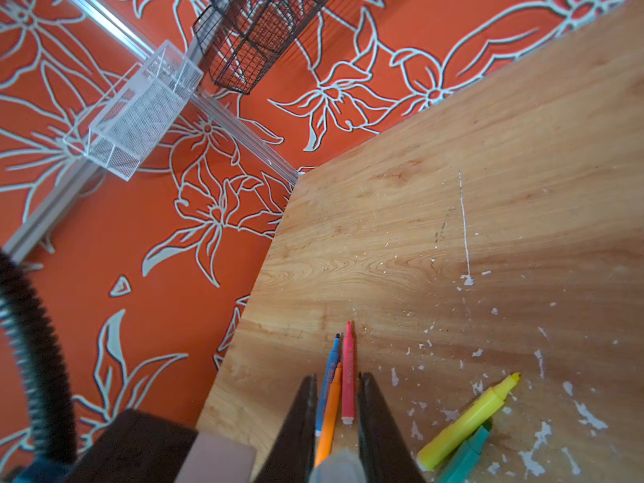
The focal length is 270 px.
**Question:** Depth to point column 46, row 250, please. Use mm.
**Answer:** 539 millimeters.

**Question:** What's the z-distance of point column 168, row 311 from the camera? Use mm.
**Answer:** 651 millimeters.

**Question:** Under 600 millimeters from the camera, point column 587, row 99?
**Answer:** Yes.

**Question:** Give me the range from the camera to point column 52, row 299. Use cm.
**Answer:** 53.6 centimeters.

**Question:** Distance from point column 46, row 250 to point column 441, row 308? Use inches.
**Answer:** 27.4 inches.

